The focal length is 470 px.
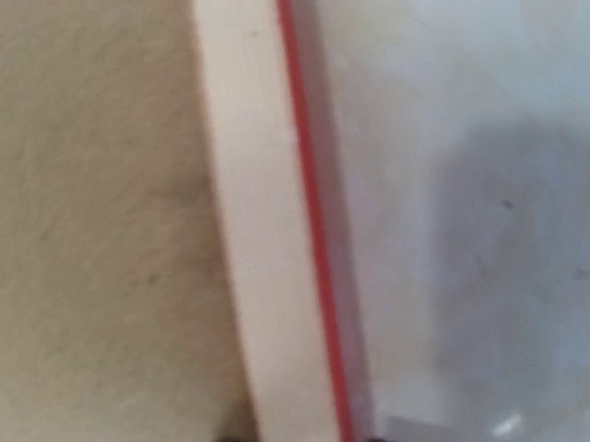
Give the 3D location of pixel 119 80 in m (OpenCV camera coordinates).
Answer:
(-0.039, -0.032, 0.101)

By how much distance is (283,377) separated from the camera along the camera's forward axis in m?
0.097

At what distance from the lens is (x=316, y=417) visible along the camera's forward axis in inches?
3.72

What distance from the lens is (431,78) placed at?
0.092 meters

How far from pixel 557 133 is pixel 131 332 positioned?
10.3cm

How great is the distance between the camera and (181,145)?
0.338 ft

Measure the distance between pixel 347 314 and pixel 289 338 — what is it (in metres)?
0.013

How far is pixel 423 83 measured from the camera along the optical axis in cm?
9.3

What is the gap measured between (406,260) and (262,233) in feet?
0.099

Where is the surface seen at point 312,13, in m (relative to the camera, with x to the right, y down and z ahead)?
(0.005, -0.044, 0.094)

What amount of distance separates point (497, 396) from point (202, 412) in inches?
2.61

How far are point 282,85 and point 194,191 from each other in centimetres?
3.0

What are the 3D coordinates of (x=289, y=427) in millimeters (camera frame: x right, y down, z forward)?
(0, 43, 93)

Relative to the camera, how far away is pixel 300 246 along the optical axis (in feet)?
0.314

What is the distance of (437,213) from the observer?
0.309 ft

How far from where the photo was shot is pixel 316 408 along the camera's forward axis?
95 millimetres

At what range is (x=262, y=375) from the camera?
0.097 m

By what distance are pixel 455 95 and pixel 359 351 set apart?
0.189ft
